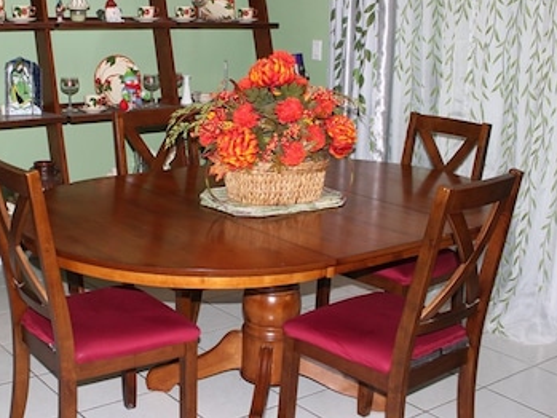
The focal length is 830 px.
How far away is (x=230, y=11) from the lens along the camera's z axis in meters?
4.65

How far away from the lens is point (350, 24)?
4326mm

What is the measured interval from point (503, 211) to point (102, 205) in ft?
4.13

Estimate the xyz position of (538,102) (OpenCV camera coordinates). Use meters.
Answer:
(1.09, -0.45, 3.63)

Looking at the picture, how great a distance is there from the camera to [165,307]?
2590 millimetres

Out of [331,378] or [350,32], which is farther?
[350,32]

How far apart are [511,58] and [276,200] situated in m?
1.58

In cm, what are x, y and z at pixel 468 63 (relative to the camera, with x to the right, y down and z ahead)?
(85, -66, 384)

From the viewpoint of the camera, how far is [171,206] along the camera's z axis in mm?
2751

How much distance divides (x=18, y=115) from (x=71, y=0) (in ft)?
2.35

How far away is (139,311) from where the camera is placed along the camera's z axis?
8.29 ft

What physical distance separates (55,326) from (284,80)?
1003mm

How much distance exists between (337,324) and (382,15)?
2145mm

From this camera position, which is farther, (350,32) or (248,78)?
(350,32)

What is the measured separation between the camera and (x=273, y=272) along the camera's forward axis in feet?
7.12

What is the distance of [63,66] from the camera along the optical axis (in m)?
4.37

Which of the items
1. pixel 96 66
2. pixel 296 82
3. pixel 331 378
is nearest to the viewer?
pixel 296 82

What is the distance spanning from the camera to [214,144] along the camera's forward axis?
8.67 feet

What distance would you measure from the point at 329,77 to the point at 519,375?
77.2 inches

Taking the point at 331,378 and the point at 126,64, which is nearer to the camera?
the point at 331,378

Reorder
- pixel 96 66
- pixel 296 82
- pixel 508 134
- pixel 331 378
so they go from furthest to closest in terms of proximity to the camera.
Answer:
pixel 96 66 → pixel 508 134 → pixel 331 378 → pixel 296 82

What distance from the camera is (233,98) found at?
2.62m

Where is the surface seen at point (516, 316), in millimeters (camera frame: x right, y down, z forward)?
(1032, 468, 3787)
